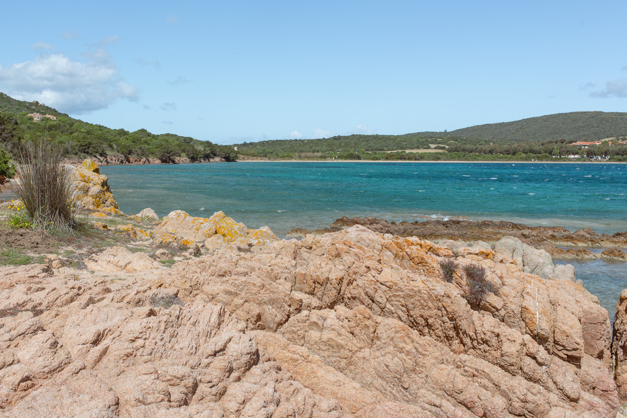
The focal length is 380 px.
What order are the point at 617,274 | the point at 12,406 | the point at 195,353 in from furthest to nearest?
the point at 617,274 > the point at 195,353 > the point at 12,406

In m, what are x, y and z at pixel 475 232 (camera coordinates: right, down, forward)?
(9.11, 1.33, 21.12)

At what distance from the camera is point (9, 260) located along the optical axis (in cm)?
755

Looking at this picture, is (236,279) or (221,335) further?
(236,279)

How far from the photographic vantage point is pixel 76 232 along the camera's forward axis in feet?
32.9

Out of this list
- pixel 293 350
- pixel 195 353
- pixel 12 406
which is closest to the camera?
pixel 12 406

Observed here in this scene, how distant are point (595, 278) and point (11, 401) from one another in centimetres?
1631

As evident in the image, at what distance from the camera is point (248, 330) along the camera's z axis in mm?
6027

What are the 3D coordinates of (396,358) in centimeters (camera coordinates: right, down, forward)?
(129, 232, 584)

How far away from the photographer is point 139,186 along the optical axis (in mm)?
41719

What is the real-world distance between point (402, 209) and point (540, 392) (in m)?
26.0

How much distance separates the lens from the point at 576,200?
1432 inches

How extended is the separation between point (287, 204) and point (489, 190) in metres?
27.6

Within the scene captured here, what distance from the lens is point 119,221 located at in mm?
14219

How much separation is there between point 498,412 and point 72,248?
9.46m

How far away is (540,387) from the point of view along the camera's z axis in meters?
5.48

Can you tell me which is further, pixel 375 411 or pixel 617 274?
pixel 617 274

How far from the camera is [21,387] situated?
379 centimetres

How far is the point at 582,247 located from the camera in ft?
60.4

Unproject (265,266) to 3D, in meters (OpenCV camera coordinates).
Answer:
(-0.92, 1.11, 7.22)

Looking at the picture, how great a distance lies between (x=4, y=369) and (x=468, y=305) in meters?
6.13

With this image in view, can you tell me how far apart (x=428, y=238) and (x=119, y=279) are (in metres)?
15.8

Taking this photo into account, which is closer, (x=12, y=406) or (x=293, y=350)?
(x=12, y=406)
